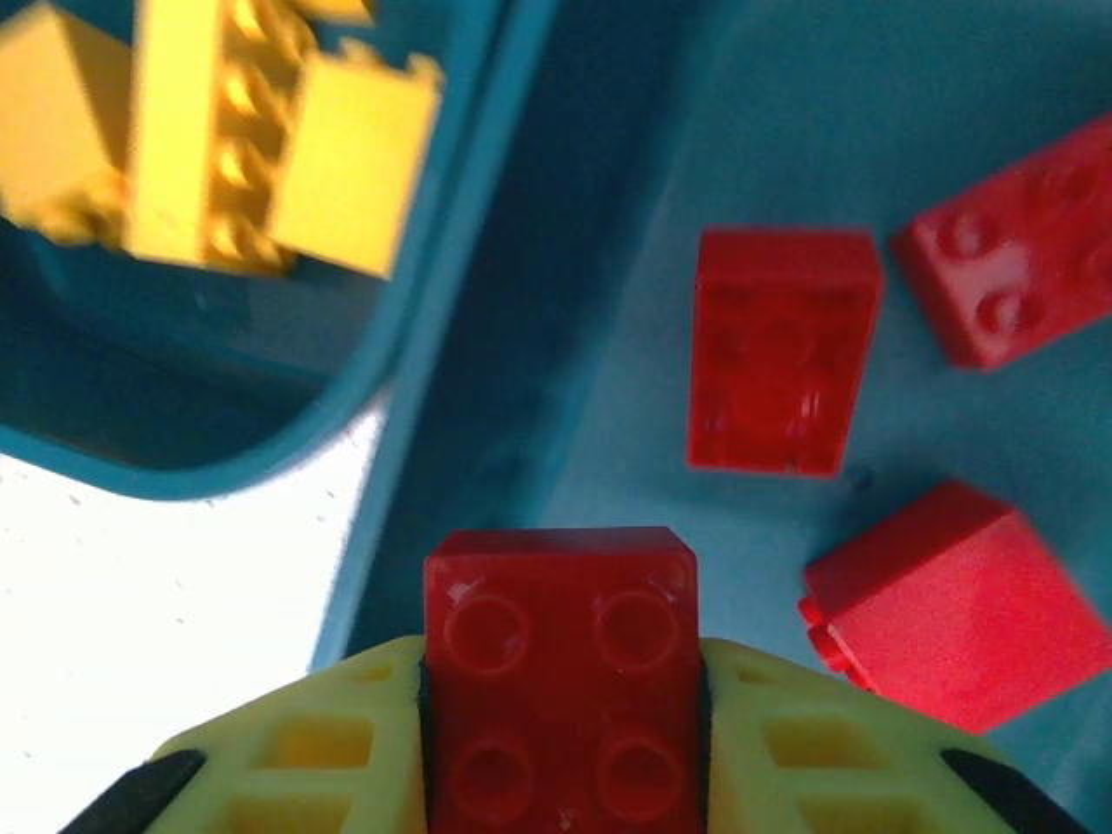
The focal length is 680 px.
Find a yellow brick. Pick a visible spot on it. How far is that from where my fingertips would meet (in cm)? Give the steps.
Where the fingertips would meet: pixel (568, 676), depth ≈ 9.3 cm
Yellow brick: pixel (353, 157), depth ≈ 13.7 cm
Forward = object depth - fingertip depth = 13.7 - 9.3 = 4.4 cm
Right of the fingertips ≈ -4.3 cm
Down from the fingertips ≈ -8.8 cm
Distance = sqrt(forward^2 + right^2 + down^2) = sqrt(4.4^2 + (-4.3)^2 + (-8.8)^2) = 10.7 cm
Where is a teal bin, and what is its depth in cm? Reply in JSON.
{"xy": [681, 117], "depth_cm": 14.7}
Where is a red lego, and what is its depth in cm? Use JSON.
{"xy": [947, 612], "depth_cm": 12.0}
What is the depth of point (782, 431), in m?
0.14
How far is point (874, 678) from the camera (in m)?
0.12
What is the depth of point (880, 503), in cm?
14.9
